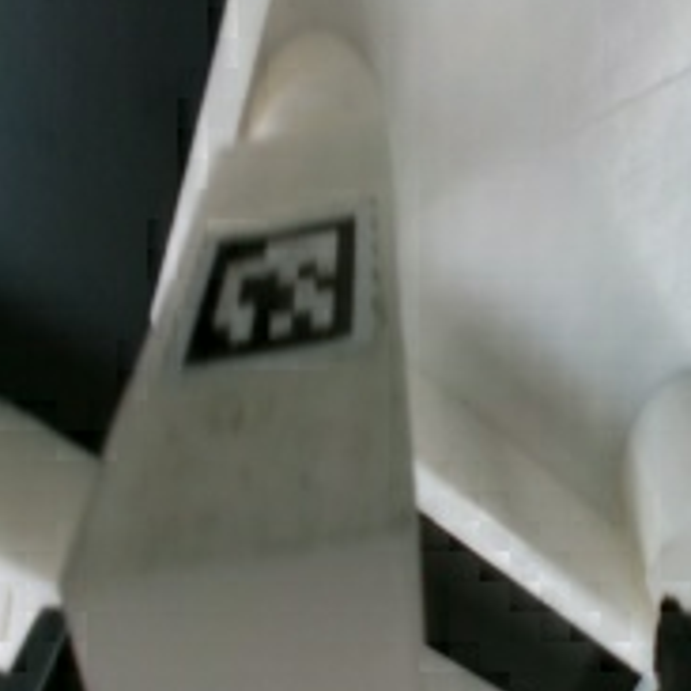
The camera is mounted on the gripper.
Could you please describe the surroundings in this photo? It is a close, slightly blurry view of pale surfaces with dark areas beside them.
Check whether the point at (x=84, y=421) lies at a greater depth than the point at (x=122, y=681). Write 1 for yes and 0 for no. 1
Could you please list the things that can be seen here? There is a pale tapering block with a black-and-white square marker, some whitish rounded shapes, white panel-like surfaces, and dark areas.
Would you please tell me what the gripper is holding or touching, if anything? It isn't clear from this view whether the gripper is holding or touching anything.
